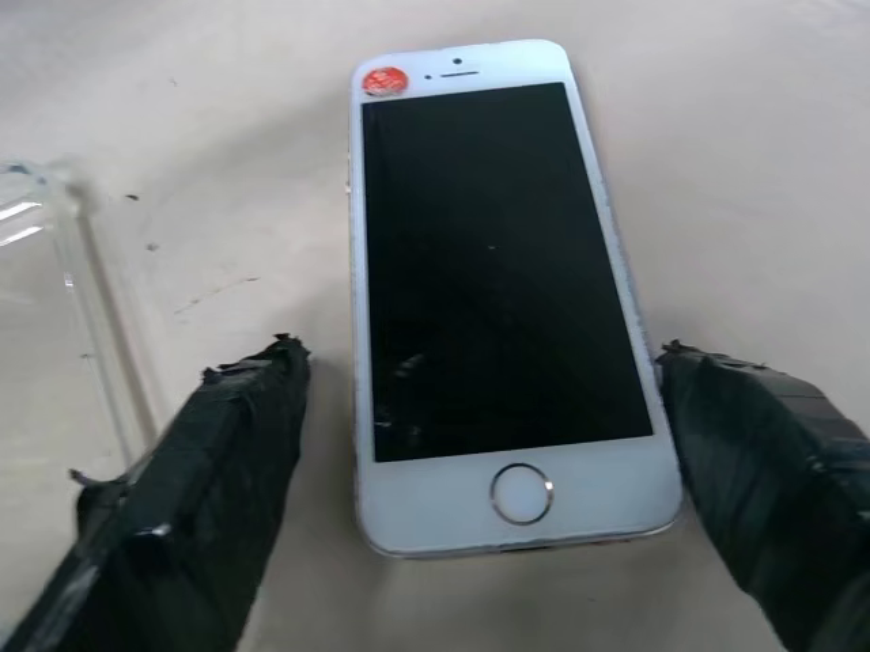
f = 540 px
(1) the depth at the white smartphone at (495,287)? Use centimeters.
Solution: 10.3 centimeters
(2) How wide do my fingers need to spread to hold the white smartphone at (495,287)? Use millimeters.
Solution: 53 millimeters
